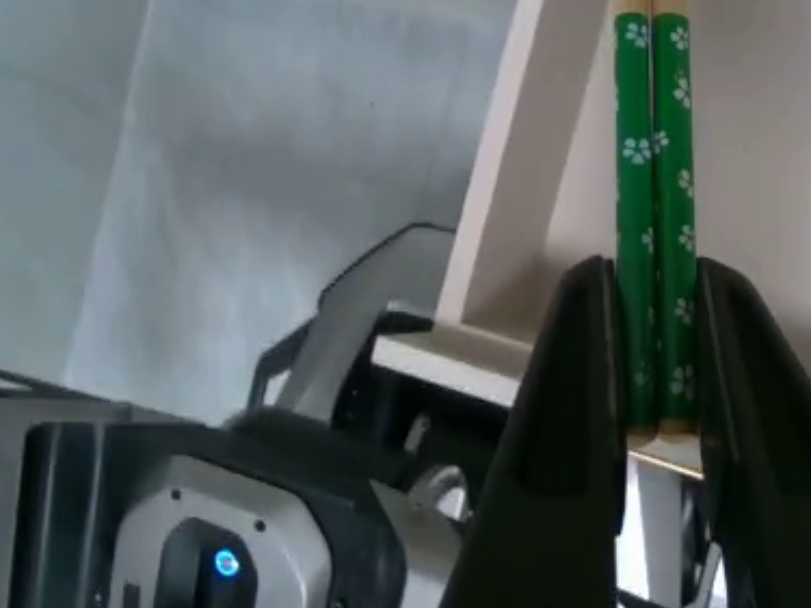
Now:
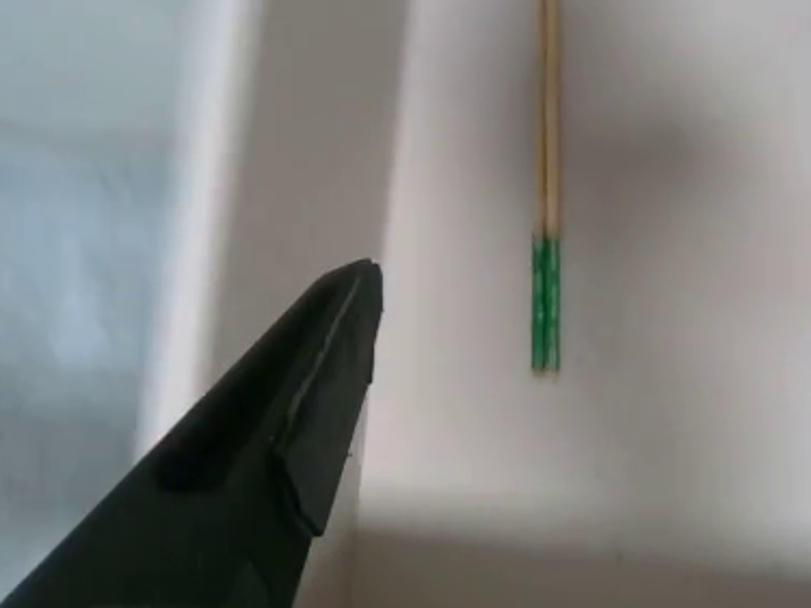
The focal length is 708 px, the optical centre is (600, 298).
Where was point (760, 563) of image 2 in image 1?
[788, 322]
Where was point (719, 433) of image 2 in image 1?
[779, 240]
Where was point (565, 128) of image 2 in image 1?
[717, 24]
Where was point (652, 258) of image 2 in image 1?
[758, 121]
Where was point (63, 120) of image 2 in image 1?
out of view
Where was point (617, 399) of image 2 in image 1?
[718, 208]
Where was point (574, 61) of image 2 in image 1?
out of view
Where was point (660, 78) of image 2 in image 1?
out of view
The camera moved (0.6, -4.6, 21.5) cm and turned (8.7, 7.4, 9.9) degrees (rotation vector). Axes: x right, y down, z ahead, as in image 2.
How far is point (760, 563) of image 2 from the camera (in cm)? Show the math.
Match in image 1: (788, 322)
Lens distortion: small
Without the rotation = (788, 322) rotated by (-8.7, -7.4, -9.9) degrees = (705, 404)
Disparity in y = 404 - 563 = -159 px
Pixels from centre = 404 - 298 = 106 px
Depth = (focal length * move down - pixels from centre * move ahead) / disparity = (708 * (-4.6) - 106 * 21.5) / (-159) = (-3256.8 - 2279) / (-159) = -5535.8 / (-159) = 34.8 cm
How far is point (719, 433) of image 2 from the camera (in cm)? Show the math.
Match in image 1: (779, 240)
Lens distortion: small
Without the rotation = (779, 240) rotated by (-8.7, -7.4, -9.9) degrees = (681, 326)
Disparity in y = 326 - 433 = -107 px
Pixels from centre = 326 - 298 = 28 px
Depth = (focal length * move down - pixels from centre * move ahead) / disparity = (708 * (-4.6) - 28 * 21.5) / (-107) = (-3256.8 - 602) / (-107) = -3858.8 / (-107) = 36.1 cm
